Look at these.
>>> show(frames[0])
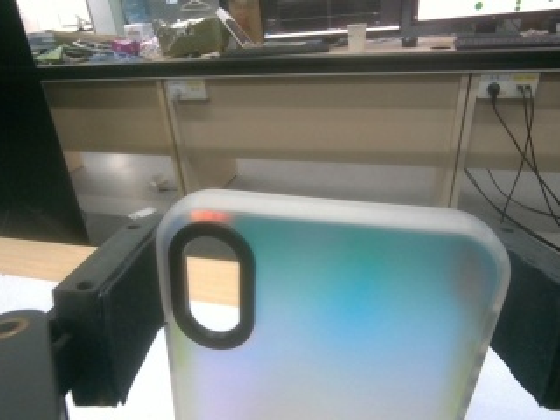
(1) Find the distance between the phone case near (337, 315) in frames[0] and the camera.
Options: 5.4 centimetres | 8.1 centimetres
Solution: 8.1 centimetres
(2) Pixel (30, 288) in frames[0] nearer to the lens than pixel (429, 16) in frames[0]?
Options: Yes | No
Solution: Yes
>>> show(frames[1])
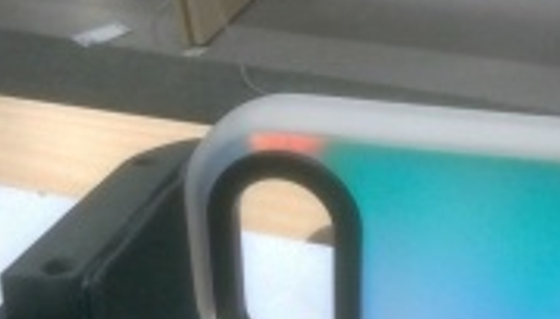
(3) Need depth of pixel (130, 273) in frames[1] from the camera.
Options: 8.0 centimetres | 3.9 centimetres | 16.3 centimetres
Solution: 8.0 centimetres
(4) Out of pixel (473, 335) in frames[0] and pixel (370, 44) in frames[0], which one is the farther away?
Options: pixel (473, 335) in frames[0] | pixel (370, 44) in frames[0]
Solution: pixel (370, 44) in frames[0]
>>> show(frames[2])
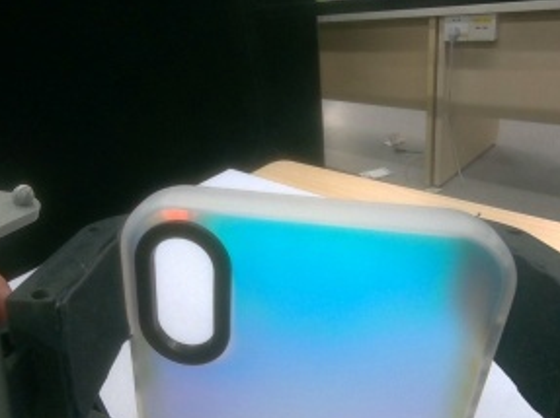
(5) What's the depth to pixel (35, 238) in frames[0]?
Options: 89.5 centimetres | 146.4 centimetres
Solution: 146.4 centimetres
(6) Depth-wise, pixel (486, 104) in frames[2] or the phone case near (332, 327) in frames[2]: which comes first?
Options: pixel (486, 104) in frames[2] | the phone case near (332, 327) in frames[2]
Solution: the phone case near (332, 327) in frames[2]
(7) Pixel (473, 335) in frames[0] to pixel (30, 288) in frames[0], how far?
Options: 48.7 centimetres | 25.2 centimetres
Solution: 48.7 centimetres
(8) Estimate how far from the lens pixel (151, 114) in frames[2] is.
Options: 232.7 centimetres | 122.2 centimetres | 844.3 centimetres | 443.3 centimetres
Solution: 122.2 centimetres
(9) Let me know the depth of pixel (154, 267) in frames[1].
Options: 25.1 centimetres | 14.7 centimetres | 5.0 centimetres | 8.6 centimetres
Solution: 8.6 centimetres
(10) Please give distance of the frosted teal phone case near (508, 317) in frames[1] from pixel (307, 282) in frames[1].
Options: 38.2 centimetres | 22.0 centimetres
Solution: 22.0 centimetres
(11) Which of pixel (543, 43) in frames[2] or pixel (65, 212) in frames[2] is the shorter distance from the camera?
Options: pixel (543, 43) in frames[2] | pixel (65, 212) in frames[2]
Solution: pixel (65, 212) in frames[2]
